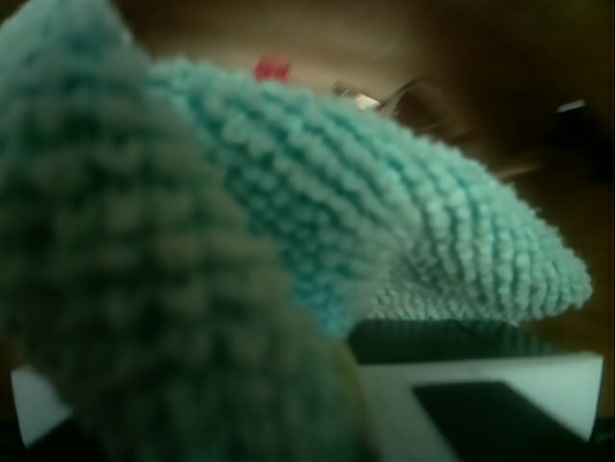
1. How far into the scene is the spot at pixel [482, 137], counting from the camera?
about 0.135 meters
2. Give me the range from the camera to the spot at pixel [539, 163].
about 0.135 meters
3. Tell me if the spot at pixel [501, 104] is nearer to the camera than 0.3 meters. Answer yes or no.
yes
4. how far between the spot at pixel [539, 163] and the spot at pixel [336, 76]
about 0.099 meters
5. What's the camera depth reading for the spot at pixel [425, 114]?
about 0.135 meters
